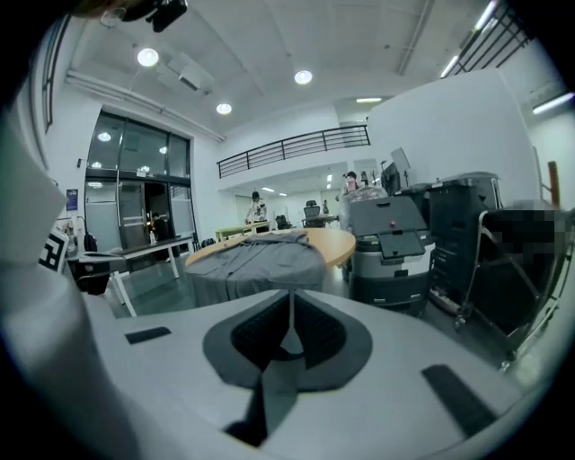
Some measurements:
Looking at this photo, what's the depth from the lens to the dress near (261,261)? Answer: Roughly 0.481 metres.
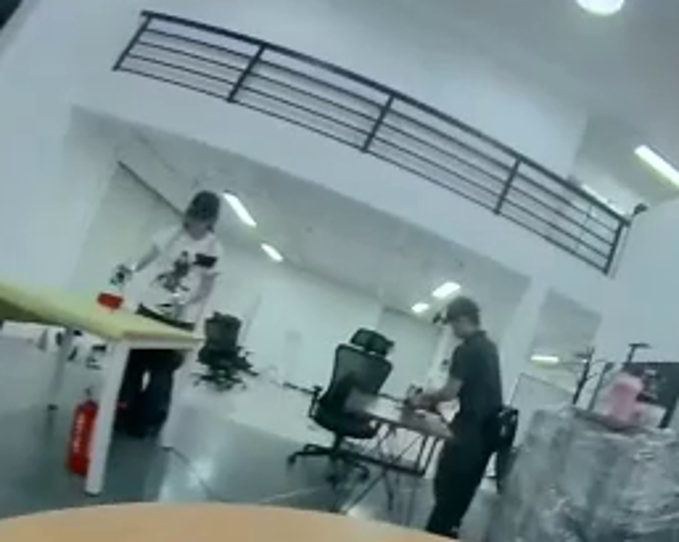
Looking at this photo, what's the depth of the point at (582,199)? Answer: Roughly 4.159 metres.
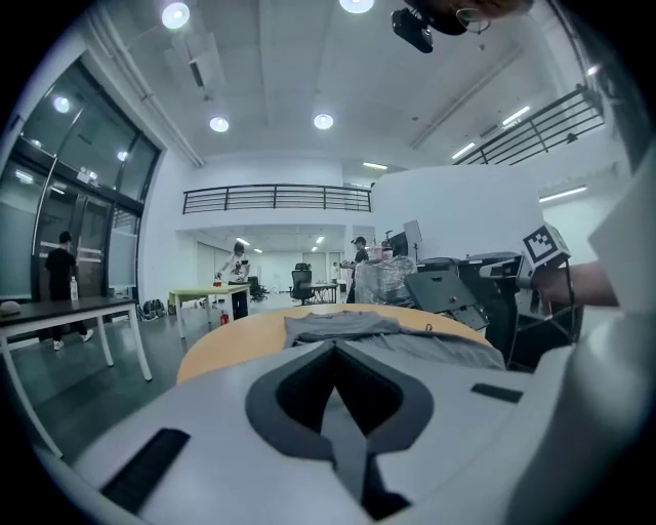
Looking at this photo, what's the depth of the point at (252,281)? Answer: Roughly 6.791 metres.
